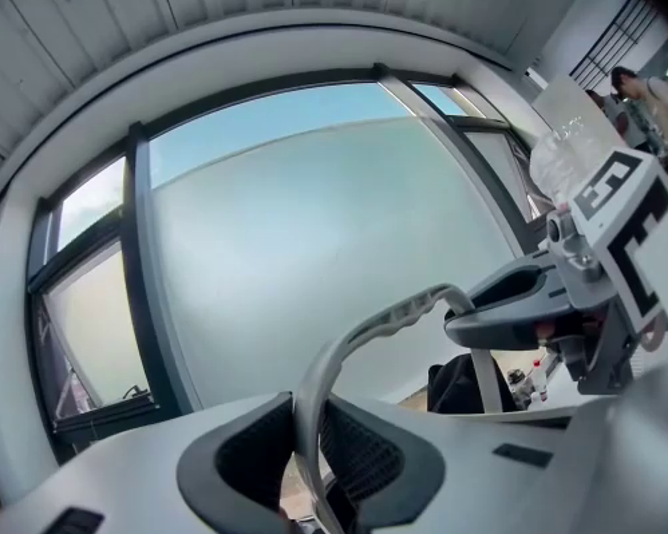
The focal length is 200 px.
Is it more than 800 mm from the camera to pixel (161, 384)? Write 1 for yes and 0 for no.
0
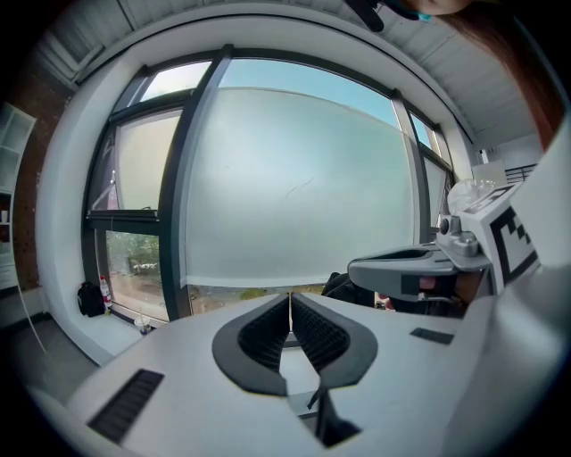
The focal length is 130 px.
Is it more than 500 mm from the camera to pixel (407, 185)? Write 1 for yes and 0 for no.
1
